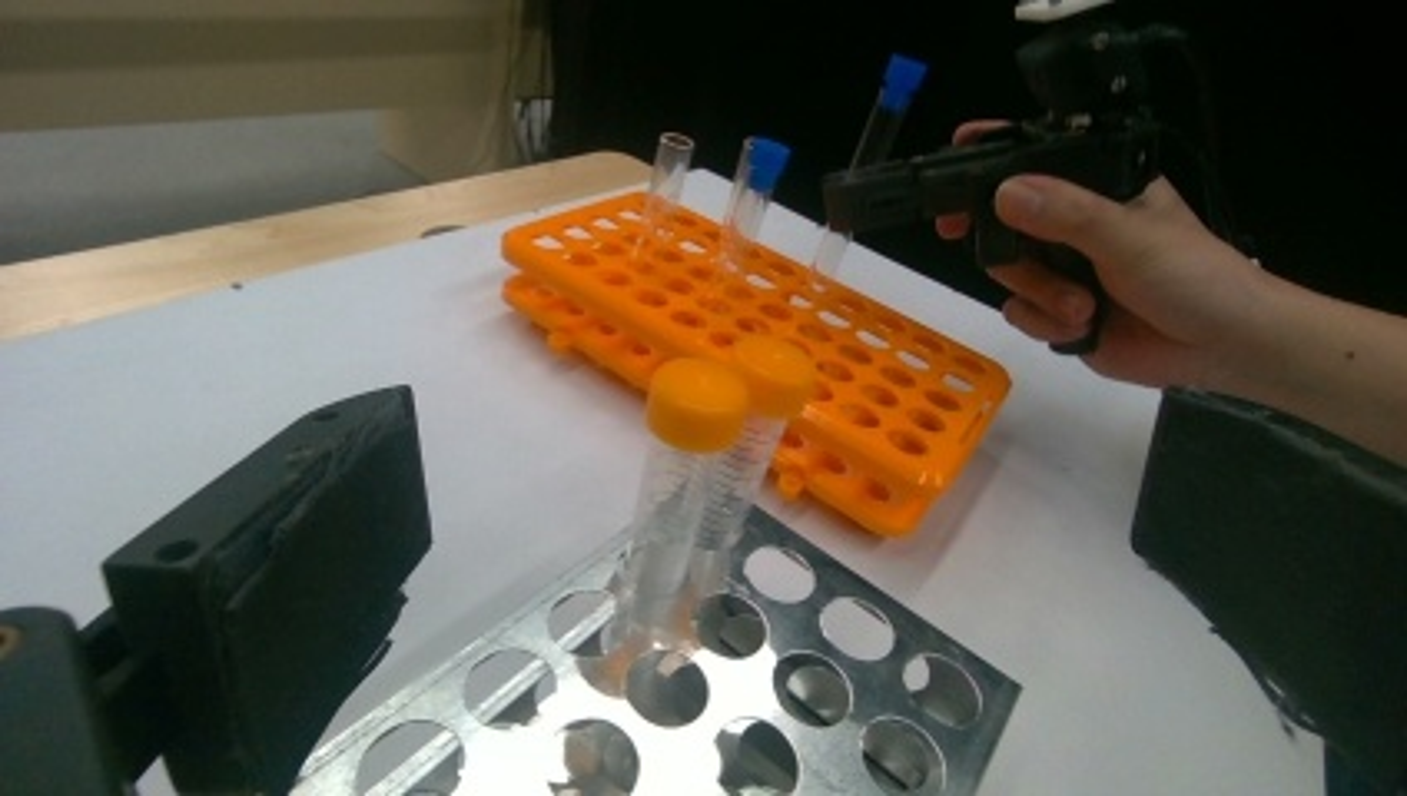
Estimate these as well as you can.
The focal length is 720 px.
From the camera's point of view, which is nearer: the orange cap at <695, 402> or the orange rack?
The orange cap.
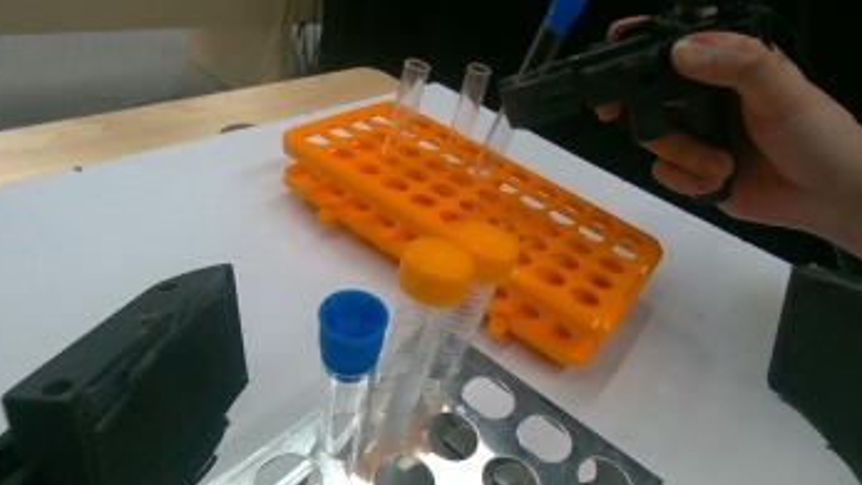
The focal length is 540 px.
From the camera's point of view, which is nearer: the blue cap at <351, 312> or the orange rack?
The blue cap.
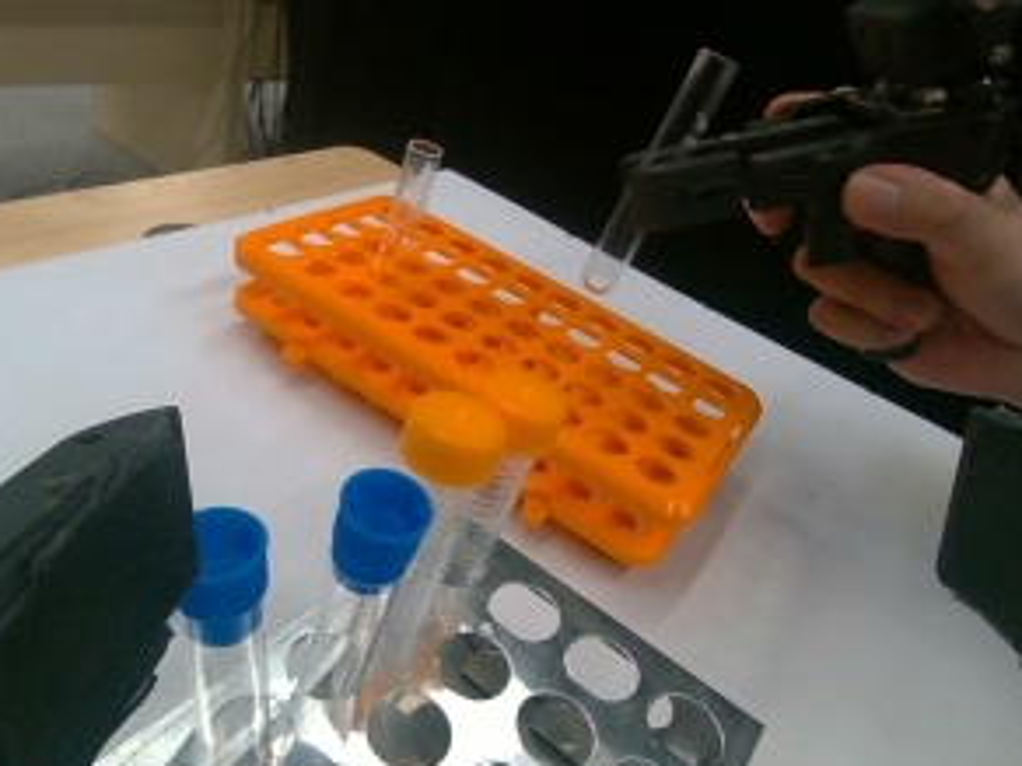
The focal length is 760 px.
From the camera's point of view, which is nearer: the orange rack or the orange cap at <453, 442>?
The orange cap.
